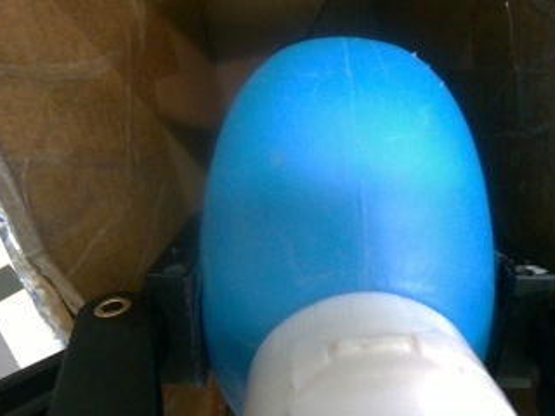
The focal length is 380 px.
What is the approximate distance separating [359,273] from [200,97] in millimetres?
121

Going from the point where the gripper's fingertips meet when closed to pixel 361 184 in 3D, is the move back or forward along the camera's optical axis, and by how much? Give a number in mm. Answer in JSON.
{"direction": "back", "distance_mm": 40}

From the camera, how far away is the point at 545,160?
2.96 inches

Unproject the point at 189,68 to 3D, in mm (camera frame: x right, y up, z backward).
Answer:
(-36, 57, -155)

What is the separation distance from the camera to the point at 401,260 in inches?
2.78

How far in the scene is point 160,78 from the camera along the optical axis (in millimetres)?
124

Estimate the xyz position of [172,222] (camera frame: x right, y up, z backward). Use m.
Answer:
(-0.030, -0.004, -0.107)

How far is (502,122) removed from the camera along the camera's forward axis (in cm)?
8.0

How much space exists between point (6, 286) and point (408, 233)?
11.96 inches

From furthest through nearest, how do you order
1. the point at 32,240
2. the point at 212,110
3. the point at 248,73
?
the point at 248,73 → the point at 212,110 → the point at 32,240

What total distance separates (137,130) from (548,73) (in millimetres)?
97

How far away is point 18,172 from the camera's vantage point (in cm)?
6.3

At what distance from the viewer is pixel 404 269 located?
0.071 meters

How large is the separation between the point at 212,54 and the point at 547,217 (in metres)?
0.171

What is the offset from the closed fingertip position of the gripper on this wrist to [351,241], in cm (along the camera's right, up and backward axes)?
(-0.1, 0.0, 4.1)

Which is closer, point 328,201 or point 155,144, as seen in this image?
point 328,201

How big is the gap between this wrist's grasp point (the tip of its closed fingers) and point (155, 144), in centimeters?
5.7

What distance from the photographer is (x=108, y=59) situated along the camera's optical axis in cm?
9.4

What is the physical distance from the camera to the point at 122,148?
9.5 centimetres

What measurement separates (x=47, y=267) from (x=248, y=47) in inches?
6.62

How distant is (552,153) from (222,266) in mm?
71

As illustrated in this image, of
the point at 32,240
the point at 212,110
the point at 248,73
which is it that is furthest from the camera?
the point at 248,73

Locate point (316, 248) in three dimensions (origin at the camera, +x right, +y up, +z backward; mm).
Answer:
(8, -8, -72)

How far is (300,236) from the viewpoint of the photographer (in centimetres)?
7.3

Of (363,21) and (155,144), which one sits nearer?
(155,144)

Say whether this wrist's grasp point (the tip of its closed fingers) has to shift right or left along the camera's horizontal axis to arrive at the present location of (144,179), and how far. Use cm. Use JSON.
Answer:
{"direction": "left", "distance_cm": 5.1}

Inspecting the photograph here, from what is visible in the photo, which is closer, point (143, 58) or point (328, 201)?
point (328, 201)
